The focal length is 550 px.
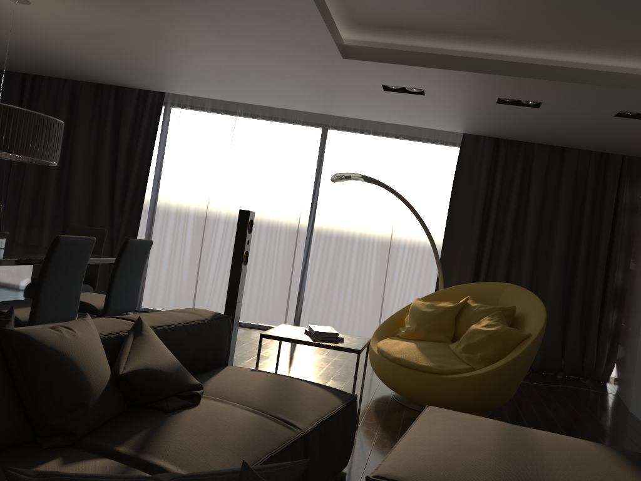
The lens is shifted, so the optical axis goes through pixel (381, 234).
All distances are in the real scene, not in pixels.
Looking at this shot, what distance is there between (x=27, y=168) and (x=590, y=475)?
21.5 feet

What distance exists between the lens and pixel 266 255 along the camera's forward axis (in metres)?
6.47

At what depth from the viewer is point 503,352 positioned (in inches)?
155

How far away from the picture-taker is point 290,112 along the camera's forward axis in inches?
255

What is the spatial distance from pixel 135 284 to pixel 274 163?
2.73 meters

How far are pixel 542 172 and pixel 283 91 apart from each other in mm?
2881

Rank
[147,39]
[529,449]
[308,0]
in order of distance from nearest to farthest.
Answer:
[529,449]
[308,0]
[147,39]

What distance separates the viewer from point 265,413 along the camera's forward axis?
2.27 m

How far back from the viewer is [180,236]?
649 cm

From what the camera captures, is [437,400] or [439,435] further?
[437,400]

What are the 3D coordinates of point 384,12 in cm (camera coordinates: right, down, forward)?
(3, -146, 362)

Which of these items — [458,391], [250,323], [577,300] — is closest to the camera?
[458,391]

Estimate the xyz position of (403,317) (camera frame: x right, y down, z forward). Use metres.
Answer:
(0.20, 0.74, 4.94)

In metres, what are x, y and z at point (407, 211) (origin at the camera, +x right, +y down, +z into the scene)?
(0.31, -0.28, 6.45)

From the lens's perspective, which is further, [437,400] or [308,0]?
[437,400]

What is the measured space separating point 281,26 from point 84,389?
104 inches

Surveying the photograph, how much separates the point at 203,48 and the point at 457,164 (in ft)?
9.58

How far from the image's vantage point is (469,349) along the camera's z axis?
13.2ft

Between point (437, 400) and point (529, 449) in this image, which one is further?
point (437, 400)

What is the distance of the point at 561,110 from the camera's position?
15.1 ft

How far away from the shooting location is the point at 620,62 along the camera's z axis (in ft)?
12.8

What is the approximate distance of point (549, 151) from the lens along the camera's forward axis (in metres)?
6.13

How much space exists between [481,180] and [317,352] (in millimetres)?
2537
